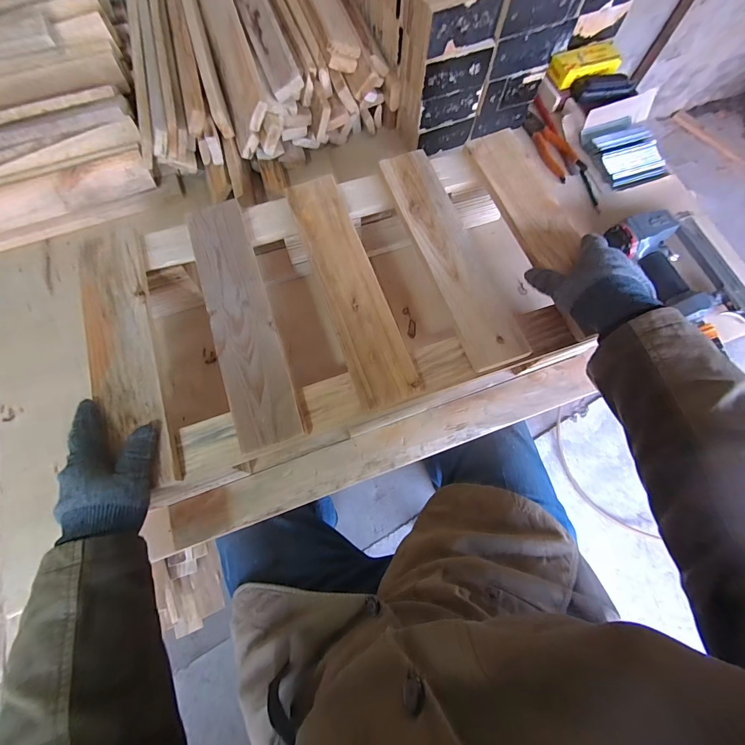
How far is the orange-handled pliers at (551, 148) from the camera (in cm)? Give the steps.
Edge pixels: (530, 108), (584, 175)
Real size parallel to the image plane ≈ 17.0 cm
Apparent size = √((584 − 530)² + (175 − 108)²) = 86 px
Focal length ≈ 360 px
Distance from the camera = focal length × real size / apparent size = 360 × 17.0 / 86 = 71.2 cm
